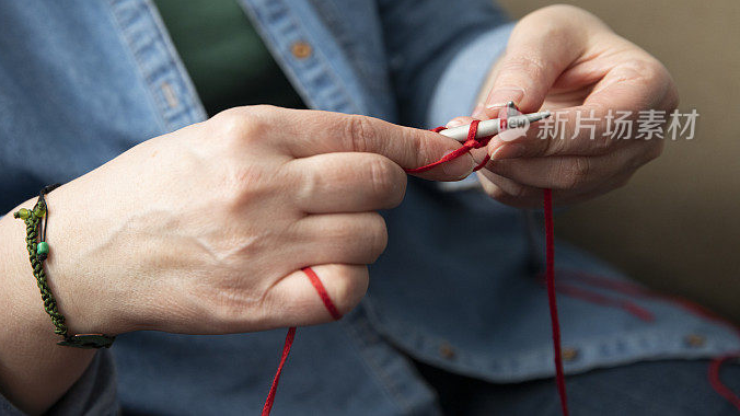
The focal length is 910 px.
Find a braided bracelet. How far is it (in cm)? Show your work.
Pixel: (37, 267)
Edge pixels: (24, 208), (83, 348)
Size in pixels = sqrt((83 - 24)^2 + (348 - 208)^2) = 152 px
Actual size: about 5.9 cm
Depth = focal length * actual size / size in pixels = 910 * 5.9 / 152 = 35.3 cm
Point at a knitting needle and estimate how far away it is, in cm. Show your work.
Pixel: (494, 126)
Edge pixels: (440, 134), (551, 114)
Size in pixels = sqrt((551 - 440)^2 + (134 - 114)^2) = 113 px
Actual size: about 4.6 cm
Depth = focal length * actual size / size in pixels = 910 * 4.6 / 113 = 37.0 cm
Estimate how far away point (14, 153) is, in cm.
43.7
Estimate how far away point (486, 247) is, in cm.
58.3
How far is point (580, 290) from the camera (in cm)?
55.1
